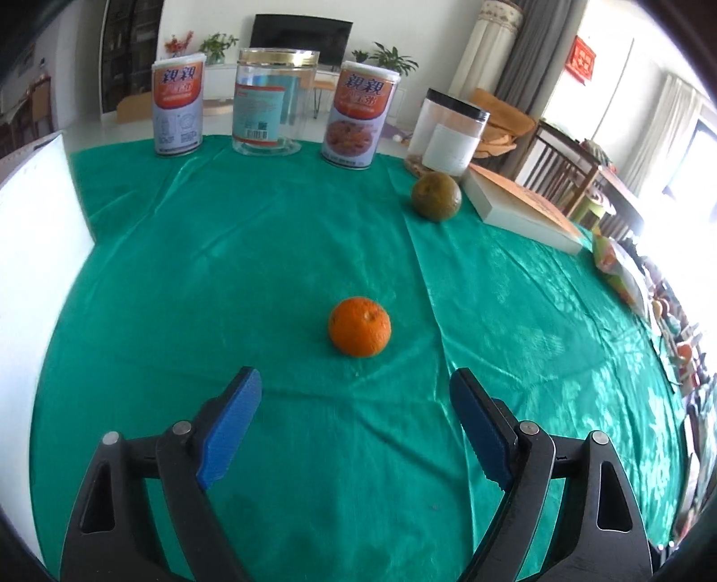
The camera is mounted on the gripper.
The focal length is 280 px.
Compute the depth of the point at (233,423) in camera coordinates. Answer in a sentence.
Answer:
Its depth is about 3.2 inches.
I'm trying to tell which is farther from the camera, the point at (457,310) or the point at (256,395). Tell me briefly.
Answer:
Farther: the point at (457,310)
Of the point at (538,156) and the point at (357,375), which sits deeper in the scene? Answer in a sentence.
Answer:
I'd go with the point at (538,156).
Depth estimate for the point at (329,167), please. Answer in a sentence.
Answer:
It's roughly 11.1 inches from the lens.
